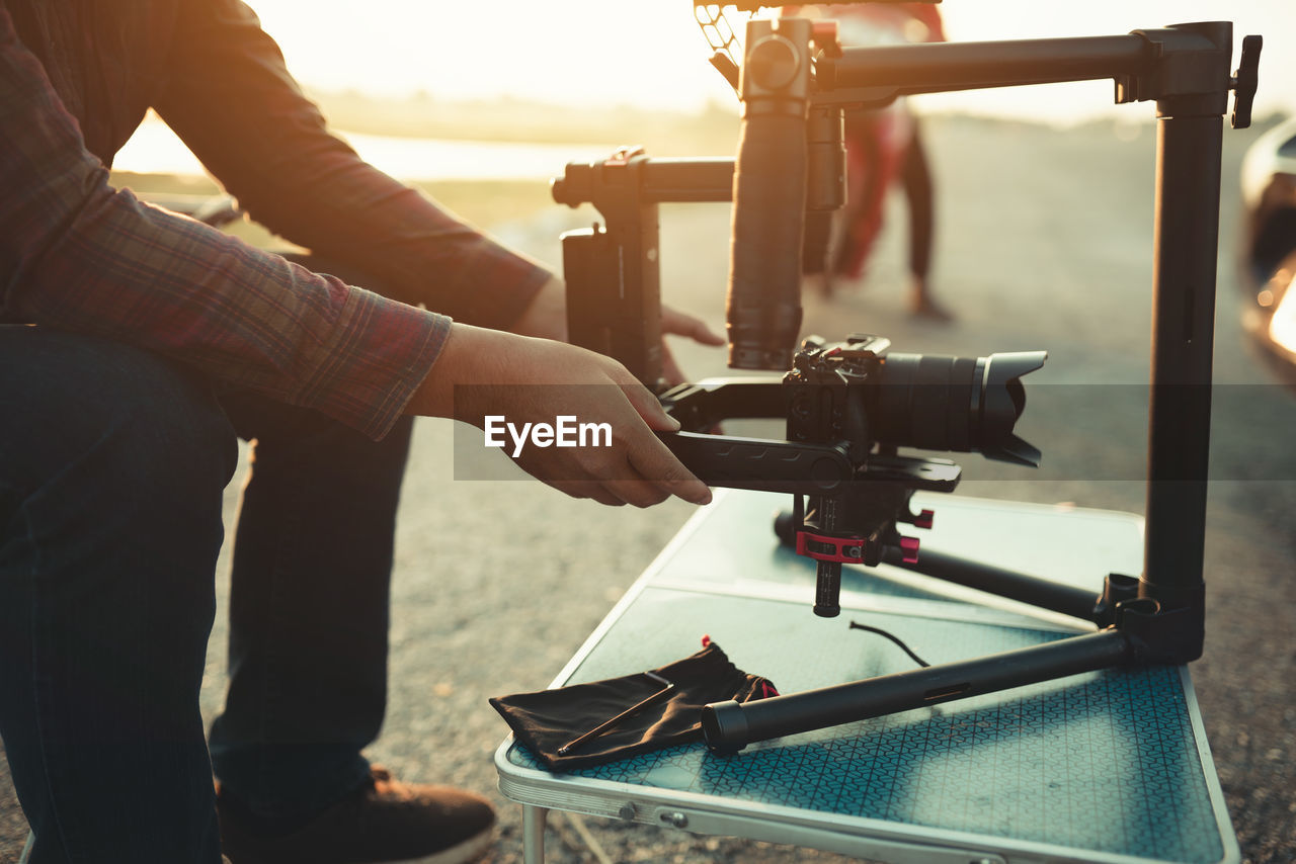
What is the real-world size of the black rubber grip at (x=767, y=237) at its longest? (in m)
Answer:
~0.155 metres
Looking at the black rubber grip at (x=767, y=237), how wide is it? (in m)
Answer:
~0.038 metres
Set the gripper width for the black metal tube at (x=1183, y=351): how wide is it? (in m)
Answer:
~0.034 metres
